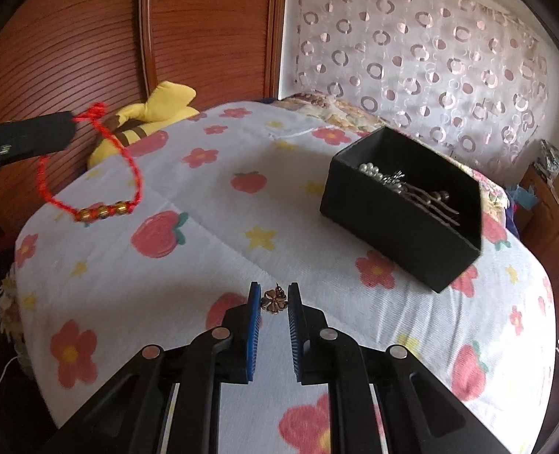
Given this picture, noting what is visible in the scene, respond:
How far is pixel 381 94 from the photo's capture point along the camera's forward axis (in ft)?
5.04

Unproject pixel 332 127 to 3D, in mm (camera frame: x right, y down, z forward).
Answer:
(84, -155, 325)

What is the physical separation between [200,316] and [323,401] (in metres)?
0.09

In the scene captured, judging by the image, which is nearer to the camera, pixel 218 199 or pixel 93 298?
pixel 93 298

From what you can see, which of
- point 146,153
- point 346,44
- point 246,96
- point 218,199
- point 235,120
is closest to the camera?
point 218,199

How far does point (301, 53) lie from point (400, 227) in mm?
2206

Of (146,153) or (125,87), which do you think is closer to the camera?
(146,153)

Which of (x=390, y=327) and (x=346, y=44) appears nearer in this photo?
(x=390, y=327)

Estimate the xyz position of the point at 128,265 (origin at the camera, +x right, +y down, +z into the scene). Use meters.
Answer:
(-0.117, 0.029, 0.146)

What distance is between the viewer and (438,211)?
0.15m

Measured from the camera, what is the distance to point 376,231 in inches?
6.37

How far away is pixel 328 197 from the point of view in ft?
0.58

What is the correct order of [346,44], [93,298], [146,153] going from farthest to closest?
[346,44]
[146,153]
[93,298]

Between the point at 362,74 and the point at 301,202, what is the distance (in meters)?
1.95

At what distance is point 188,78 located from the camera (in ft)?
2.27

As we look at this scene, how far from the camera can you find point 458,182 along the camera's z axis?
18.4 centimetres

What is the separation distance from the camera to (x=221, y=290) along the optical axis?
0.14 m

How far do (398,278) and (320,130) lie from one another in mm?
244

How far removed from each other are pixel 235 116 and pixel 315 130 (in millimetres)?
134

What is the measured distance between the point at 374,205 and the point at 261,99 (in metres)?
1.20

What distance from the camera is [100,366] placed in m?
0.09

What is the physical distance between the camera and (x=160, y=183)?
0.21m

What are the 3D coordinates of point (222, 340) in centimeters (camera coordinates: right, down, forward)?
(-2.0, 4.0, 7.2)
